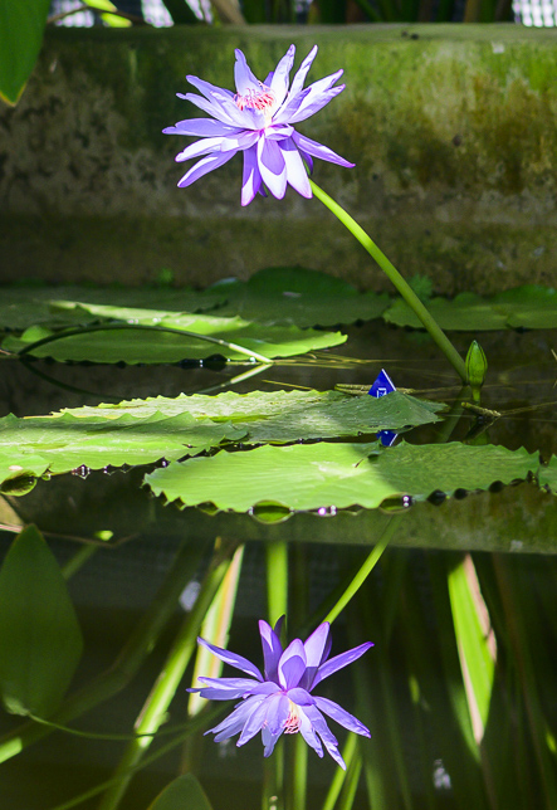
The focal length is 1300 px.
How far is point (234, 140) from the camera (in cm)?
98.9
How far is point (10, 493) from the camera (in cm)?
93.4
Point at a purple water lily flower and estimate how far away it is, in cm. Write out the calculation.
Pixel: (258, 126)
Edges: (177, 156), (343, 88)
Span in pixels = √((343 - 177)² + (156 - 88)²) = 179 px
True span ≈ 13.5 cm
Depth = focal length · true span / span in pixels = 1300 · 13.5 / 179 = 98.0 cm
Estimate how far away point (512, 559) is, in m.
0.836
